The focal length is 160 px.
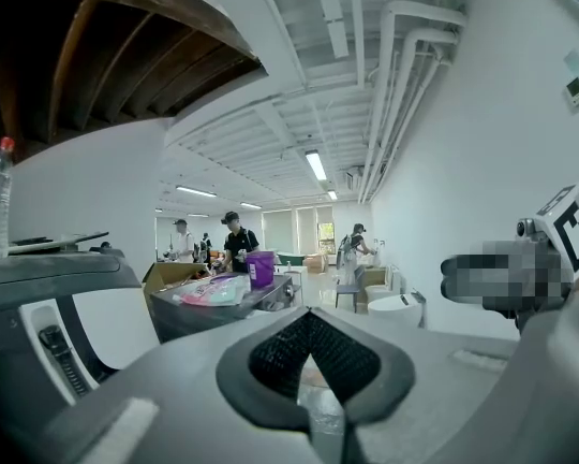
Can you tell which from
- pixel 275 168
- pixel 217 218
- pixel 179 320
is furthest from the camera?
pixel 217 218

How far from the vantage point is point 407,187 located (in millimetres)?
1847

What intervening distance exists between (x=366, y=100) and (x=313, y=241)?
4.171 metres

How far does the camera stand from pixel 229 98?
3.855 feet

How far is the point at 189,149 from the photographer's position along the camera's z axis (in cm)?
232.4

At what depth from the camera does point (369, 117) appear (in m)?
1.653

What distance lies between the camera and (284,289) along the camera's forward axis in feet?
2.753

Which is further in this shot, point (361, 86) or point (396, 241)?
point (396, 241)

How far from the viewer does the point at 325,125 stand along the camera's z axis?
190.9 centimetres

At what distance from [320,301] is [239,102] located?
331.3cm

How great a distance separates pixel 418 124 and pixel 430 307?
1999 mm

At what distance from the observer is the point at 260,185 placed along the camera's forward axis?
4438mm

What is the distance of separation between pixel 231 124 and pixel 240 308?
7.316 feet

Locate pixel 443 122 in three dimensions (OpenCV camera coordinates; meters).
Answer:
(1.207, -0.875, 0.794)

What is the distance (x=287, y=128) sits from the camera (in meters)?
1.994

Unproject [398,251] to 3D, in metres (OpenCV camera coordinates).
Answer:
(1.930, 0.370, 2.497)

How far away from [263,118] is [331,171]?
233.5 cm

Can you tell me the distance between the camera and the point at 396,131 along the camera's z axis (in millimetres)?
1562

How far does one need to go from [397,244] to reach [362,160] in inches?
71.97

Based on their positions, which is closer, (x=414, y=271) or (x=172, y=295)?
(x=172, y=295)

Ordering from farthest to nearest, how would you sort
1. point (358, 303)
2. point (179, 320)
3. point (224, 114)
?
point (358, 303) > point (224, 114) > point (179, 320)

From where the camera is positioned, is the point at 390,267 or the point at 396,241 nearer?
the point at 390,267

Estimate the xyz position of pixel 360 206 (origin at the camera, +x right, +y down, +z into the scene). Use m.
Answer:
(2.291, -0.813, 4.847)
